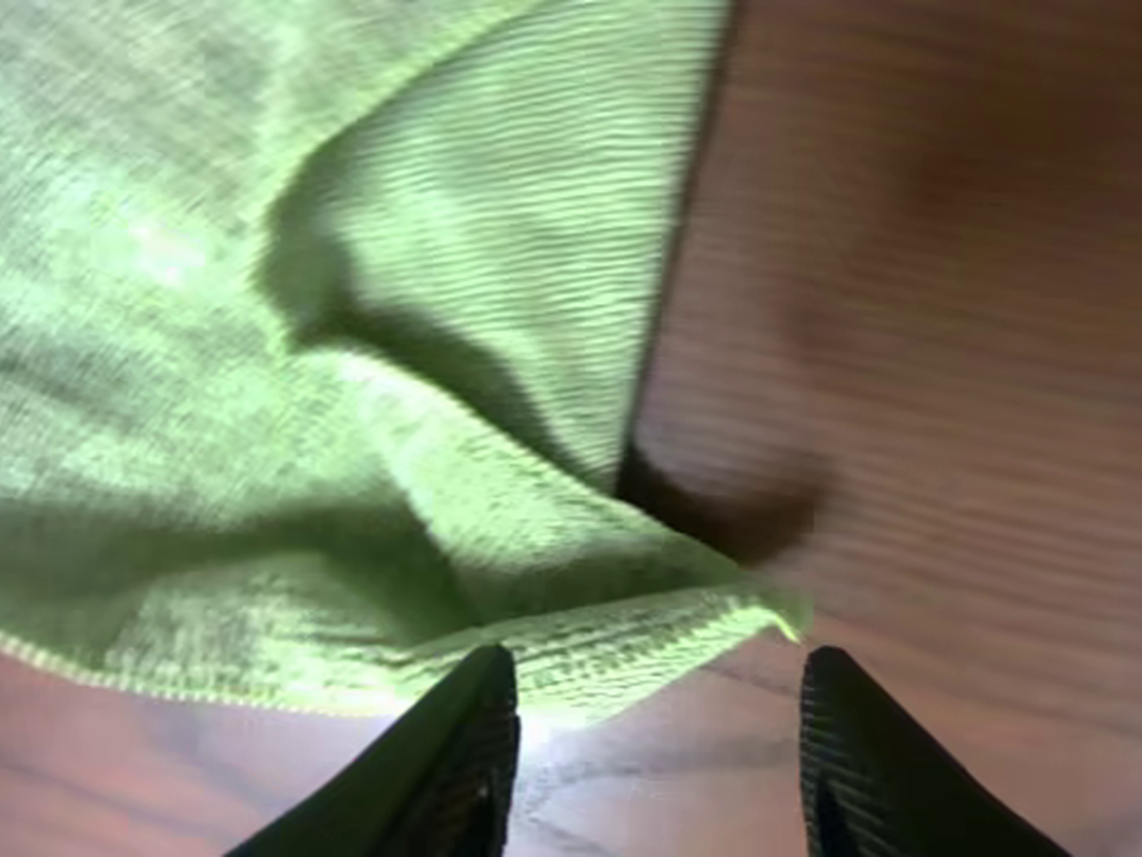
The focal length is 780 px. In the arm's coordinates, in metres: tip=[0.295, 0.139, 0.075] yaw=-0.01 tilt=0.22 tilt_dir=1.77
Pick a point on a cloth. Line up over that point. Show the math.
Cloth: at (289, 217)
Spot straight below the gripper: (673, 496)
Gap right in the picture ~ -0.083 m
Gap up in the picture ~ 0.063 m
Picture right, in the arm's axes = (cos(yaw), sin(yaw)) = (cos(-0.01), sin(-0.01)) = (1.000, -0.010)
Picture up, in the arm's axes = (-sin(yaw), cos(yaw)) = (0.010, 1.000)
Move = gap right * picture right + gap up * picture up = -0.083 * (1.000, -0.010) + 0.063 * (0.010, 1.000) = (-0.082, 0.064) m
Goal = tip + move = (0.295, 0.139) + (-0.082, 0.064) = (0.213, 0.203) m
Length of the move = sqrt((-0.082)**2 + 0.064**2) = 0.104 m
Lined up already (within 0.02 m)? 0.104 >= 0.02, so no
